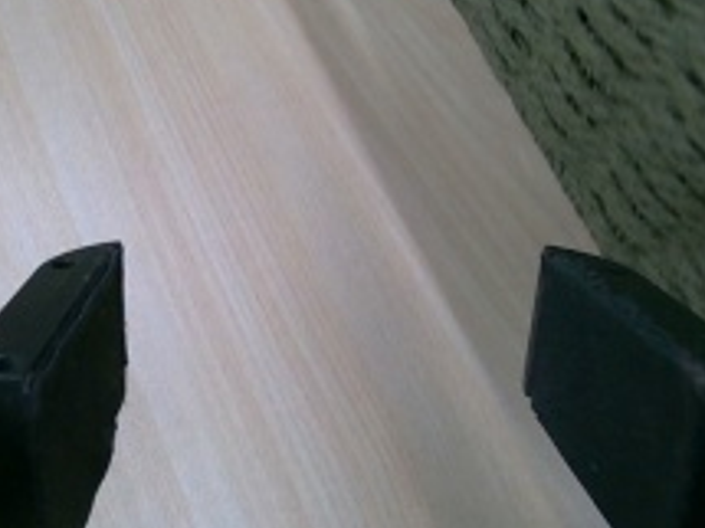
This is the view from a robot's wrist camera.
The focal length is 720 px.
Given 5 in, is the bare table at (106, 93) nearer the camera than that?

No.

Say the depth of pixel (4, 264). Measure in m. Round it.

0.20

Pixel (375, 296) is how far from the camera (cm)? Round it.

19

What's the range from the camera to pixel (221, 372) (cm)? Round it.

19

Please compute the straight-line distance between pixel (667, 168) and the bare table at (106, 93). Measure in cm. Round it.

16

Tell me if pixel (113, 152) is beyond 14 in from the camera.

No.

